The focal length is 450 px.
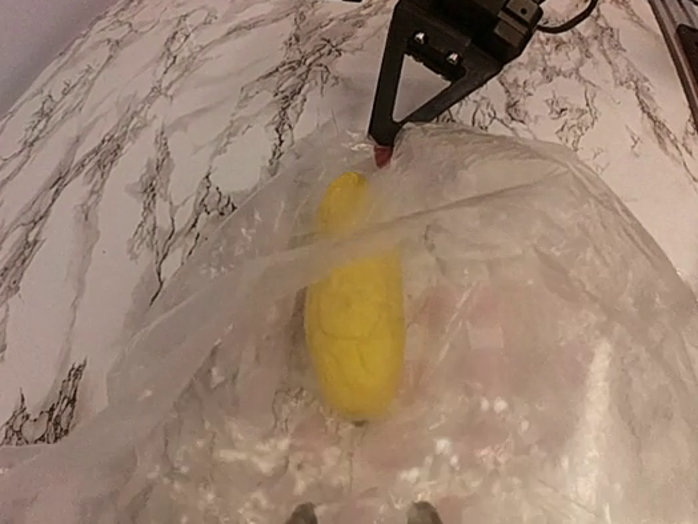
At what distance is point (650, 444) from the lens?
0.180 meters

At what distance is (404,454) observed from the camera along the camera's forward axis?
0.194 metres

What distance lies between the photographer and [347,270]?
20.6 cm

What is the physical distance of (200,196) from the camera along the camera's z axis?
292 millimetres

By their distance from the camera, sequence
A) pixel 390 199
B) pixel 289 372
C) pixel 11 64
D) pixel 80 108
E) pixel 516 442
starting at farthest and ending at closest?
pixel 11 64, pixel 80 108, pixel 390 199, pixel 289 372, pixel 516 442

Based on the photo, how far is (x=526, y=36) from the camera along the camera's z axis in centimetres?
19.3

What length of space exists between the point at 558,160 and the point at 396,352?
181 mm

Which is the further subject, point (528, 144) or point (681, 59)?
point (681, 59)

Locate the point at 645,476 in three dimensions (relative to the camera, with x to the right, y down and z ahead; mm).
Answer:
(148, 105, 172)

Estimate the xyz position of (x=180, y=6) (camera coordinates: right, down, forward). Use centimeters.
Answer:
(-20.5, -31.2, 46.2)

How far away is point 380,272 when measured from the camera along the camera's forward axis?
20.6 centimetres

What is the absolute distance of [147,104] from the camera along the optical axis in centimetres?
35.9

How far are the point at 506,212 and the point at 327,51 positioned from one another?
0.223 m

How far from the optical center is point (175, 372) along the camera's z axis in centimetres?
22.8

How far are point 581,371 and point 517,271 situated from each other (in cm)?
6.4

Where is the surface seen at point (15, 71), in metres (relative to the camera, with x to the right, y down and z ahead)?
(-0.417, -0.244, 0.424)

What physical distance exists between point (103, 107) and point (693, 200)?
501 mm

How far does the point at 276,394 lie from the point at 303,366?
2.0 cm

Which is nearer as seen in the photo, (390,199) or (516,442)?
(516,442)

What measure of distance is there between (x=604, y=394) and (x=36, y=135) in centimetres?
51.8

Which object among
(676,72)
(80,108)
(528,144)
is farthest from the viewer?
(80,108)

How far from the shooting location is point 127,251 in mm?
276

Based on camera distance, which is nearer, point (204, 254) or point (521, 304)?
point (521, 304)
